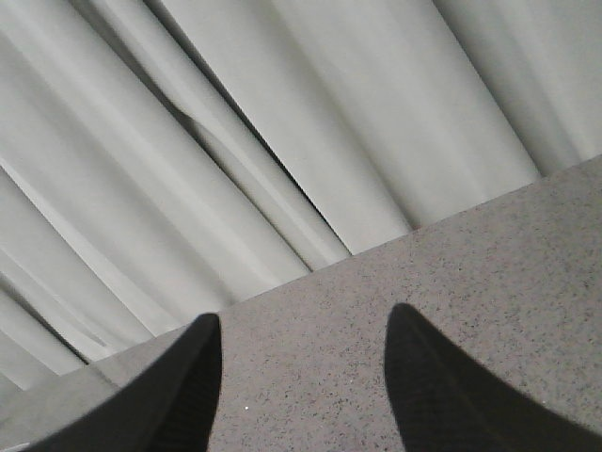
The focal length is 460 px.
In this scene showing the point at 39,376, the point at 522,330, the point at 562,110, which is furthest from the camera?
the point at 39,376

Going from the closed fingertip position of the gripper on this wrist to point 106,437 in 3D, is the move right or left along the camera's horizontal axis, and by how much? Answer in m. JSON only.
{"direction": "left", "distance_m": 0.028}

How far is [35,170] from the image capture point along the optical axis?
0.697 m

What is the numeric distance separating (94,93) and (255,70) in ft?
0.779

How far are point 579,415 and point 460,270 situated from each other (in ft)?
0.661

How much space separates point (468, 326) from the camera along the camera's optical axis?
42.3 centimetres

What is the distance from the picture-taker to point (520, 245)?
467mm

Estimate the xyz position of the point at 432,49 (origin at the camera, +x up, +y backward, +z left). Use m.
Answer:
(0.175, -0.487, -0.134)

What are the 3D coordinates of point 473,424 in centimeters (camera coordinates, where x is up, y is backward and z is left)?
(-2.9, -6.6, -2.4)

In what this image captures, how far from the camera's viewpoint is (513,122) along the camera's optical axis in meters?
0.528

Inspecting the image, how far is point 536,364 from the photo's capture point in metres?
0.352

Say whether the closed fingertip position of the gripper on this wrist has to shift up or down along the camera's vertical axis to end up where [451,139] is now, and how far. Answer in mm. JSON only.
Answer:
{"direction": "up", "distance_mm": 121}

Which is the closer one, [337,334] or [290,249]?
[337,334]

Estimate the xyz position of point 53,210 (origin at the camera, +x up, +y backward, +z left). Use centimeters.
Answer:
(0.9, -73.8, 39.9)

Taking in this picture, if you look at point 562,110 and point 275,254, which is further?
point 275,254

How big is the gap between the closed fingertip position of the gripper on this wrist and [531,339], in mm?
320

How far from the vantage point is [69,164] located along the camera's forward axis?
69.6cm

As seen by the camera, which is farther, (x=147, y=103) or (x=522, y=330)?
(x=147, y=103)

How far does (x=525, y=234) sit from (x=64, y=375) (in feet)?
3.281

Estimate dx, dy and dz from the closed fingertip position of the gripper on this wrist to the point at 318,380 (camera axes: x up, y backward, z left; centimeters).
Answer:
(-14.3, -37.3, -1.4)

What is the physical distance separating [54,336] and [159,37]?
0.749m

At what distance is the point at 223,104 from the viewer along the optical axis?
0.588 meters

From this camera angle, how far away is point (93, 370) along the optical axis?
3.105ft

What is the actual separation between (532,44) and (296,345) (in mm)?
421

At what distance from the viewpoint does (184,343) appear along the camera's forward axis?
3.72 inches

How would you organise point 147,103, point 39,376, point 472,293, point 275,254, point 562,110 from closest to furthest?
1. point 472,293
2. point 562,110
3. point 147,103
4. point 275,254
5. point 39,376

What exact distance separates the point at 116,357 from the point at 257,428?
545mm
